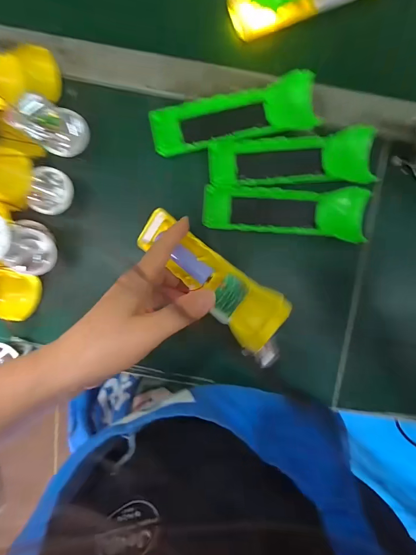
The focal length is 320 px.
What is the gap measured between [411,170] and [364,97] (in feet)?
0.314

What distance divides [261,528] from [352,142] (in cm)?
32.5

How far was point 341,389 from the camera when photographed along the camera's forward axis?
0.346 meters

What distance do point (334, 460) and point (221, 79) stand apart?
357 mm

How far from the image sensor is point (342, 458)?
224 mm

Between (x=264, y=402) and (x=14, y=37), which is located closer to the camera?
(x=264, y=402)

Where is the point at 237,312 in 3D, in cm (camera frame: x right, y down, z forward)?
(2.7, 3.2, 28.7)

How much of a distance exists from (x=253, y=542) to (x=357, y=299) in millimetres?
247

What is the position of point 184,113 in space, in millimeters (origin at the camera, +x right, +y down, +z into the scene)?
(-24, -167, 322)

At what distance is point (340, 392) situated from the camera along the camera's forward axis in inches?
13.62

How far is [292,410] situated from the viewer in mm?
255

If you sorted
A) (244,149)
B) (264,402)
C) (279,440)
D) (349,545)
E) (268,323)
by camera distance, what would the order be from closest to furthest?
1. (349,545)
2. (279,440)
3. (264,402)
4. (268,323)
5. (244,149)

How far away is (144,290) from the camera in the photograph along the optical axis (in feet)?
0.788

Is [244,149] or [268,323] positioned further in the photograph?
[244,149]

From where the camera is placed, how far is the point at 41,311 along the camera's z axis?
340 millimetres

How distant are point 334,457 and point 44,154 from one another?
0.377m

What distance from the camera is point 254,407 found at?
0.791 ft

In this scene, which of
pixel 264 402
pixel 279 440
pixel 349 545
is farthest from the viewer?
pixel 264 402

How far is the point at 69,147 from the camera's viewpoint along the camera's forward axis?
30.9 cm

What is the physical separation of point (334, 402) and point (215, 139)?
30.8 centimetres

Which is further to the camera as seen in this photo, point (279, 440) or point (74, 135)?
point (74, 135)

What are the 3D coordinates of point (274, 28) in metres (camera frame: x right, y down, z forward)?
(0.070, -0.260, 0.330)

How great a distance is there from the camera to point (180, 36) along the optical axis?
2.528ft
